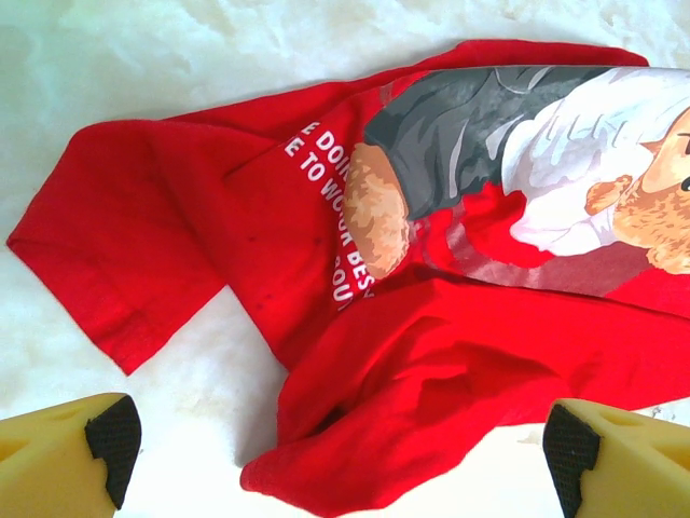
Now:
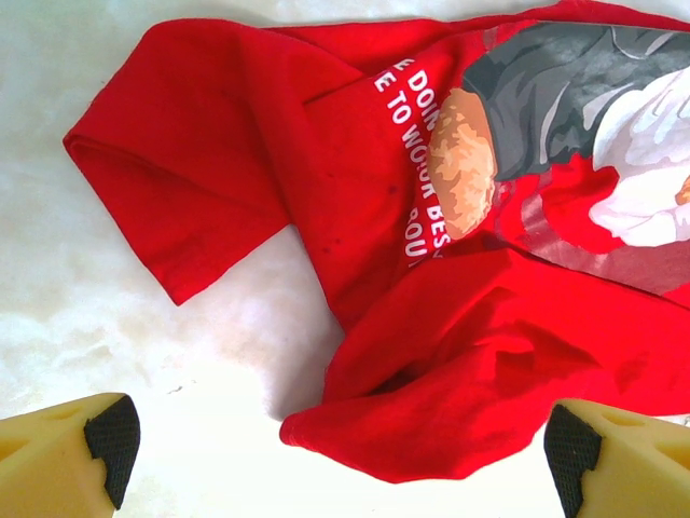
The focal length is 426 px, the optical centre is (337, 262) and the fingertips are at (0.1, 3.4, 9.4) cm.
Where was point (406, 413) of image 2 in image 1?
[332, 452]
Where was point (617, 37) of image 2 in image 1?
[500, 77]
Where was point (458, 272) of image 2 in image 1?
[382, 309]
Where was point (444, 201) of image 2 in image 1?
[362, 246]
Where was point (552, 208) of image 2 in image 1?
[474, 234]
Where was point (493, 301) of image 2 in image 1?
[415, 333]
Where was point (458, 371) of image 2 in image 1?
[377, 407]
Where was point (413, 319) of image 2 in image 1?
[343, 360]
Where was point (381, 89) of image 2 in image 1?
[291, 153]
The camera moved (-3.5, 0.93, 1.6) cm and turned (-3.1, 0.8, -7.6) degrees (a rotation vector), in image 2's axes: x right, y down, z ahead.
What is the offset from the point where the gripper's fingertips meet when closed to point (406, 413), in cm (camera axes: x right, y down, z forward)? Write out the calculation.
In image 1: (332, 452)
Lens distortion: small
With the camera's turn undone = (332, 452) rotated by (3.1, -0.8, 7.6) degrees = (303, 423)
Disparity in x = 303 - 406 = -103 px
Pixels from centre = 303 - 337 = -34 px
Depth = (focal length * move right - pixels from centre * move ahead) / disparity = (426 * (-3.5) - (-34) * 1.6) / (-103) = (-1491 - (-54.4)) / (-103) = -1436.6 / (-103) = 13.9 cm
Right of the camera = (x - centre x) * depth / focal length = (406 - 337) * 13.9 / 426 = 2.3 cm
Down from the camera = (y - centre y) * depth / focal length = (413 - 262) * 13.9 / 426 = 4.9 cm
From the fingertips = (right, down, depth) - fingertips = (2.3, 4.9, 13.9) - (0.1, 3.4, 9.4) = (2.2, 1.5, 4.5) cm
Between the fingers? no
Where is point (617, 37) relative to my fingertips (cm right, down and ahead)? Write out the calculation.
In image 1: (500, 77)
Lens distortion: small
With the camera's turn undone = (500, 77) rotated by (3.1, -0.8, 7.6) degrees = (522, 74)
Disparity in x = 522 - 617 = -95 px
Pixels from centre = 522 - 337 = 185 px
Depth = (focal length * move right - pixels from centre * move ahead) / disparity = (426 * (-3.5) - 185 * 1.6) / (-95) = (-1491 - 296) / (-95) = -1787 / (-95) = 18.8 cm
Right of the camera ≈ 12.5 cm
Down from the camera ≈ -10.1 cm
From the fingertips = (right, down, depth) - fingertips = (12.5, -10.1, 18.8) - (0.1, 3.4, 9.4) = (12.4, -13.5, 9.4) cm
Between the fingers? no
